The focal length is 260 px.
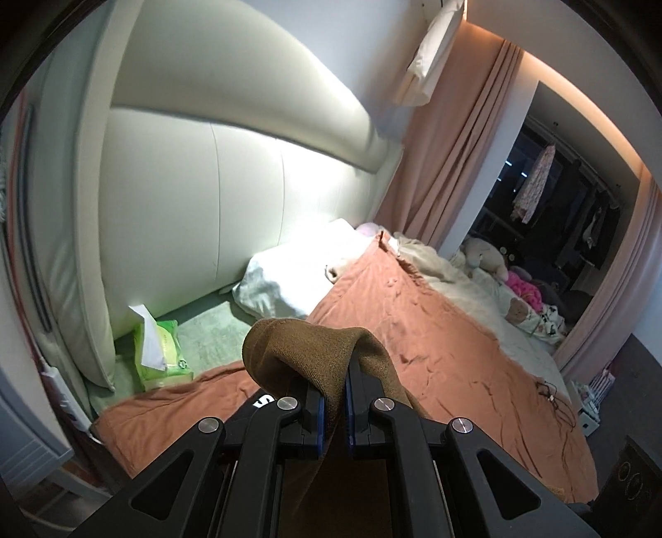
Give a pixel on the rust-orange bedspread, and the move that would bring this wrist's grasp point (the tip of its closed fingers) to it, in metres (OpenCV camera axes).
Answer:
(447, 356), offset (0.390, 0.199, 0.644)

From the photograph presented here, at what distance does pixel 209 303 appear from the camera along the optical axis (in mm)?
563

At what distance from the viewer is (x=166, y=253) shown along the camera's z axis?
1.141ft

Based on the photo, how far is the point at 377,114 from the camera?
1091 millimetres

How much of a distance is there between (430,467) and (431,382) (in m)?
0.700

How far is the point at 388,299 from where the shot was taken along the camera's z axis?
0.672 metres

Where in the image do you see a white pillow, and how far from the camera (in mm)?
[298, 273], 599 mm

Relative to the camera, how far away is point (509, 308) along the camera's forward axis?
5.041ft

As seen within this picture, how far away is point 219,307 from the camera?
57.2cm

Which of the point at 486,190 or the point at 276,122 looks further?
the point at 486,190

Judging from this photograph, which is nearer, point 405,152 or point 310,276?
point 310,276

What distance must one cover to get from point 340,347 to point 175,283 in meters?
0.410

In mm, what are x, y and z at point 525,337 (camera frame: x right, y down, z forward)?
(1371, 359, 1395)

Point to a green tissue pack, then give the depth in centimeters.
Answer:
(159,352), 30.5 centimeters

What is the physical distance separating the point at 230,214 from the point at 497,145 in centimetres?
168.9

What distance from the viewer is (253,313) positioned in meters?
0.596

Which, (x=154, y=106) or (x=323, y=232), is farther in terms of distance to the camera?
(x=323, y=232)

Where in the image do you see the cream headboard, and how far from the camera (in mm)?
[232,174], 416 mm

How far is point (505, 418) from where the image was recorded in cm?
62.7

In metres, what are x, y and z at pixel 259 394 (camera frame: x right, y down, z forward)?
(-0.121, 0.180, 0.388)

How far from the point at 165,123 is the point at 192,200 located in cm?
14.0
